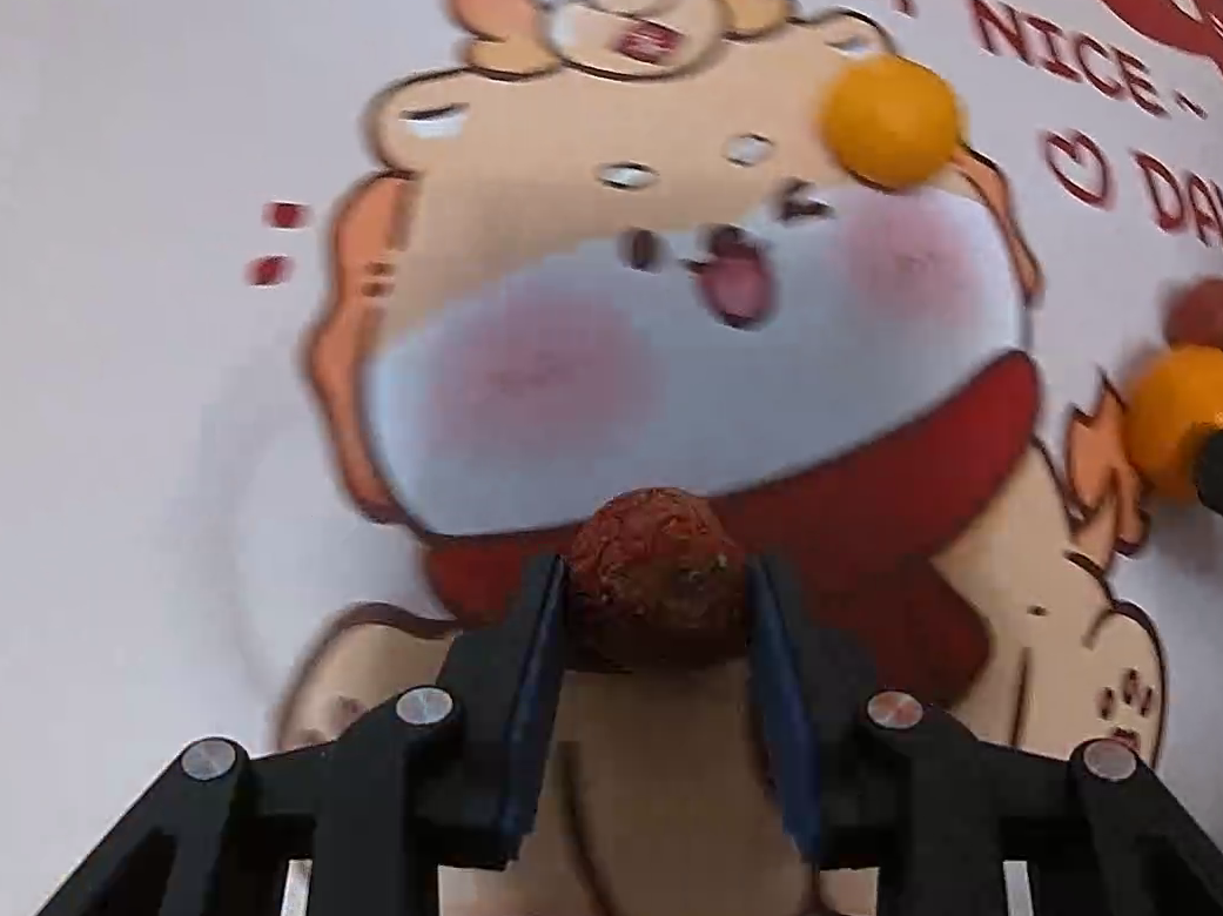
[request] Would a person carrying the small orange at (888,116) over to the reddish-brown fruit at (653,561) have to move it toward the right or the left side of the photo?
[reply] left
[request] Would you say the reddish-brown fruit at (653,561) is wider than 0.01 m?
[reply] yes
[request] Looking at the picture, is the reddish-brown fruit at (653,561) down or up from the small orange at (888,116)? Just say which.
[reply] down
